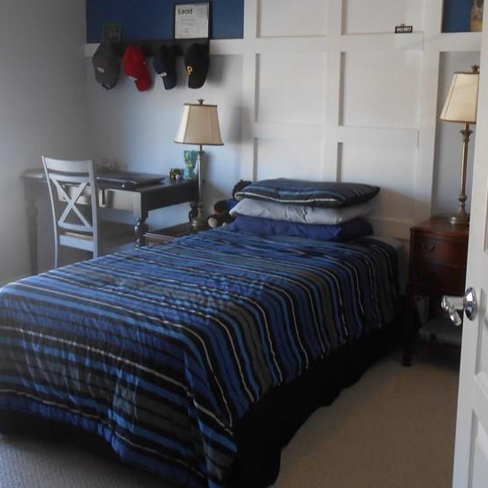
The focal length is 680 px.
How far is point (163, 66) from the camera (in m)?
4.278
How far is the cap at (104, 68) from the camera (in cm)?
463.4
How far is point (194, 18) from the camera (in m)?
4.152
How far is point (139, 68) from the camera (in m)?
4.413
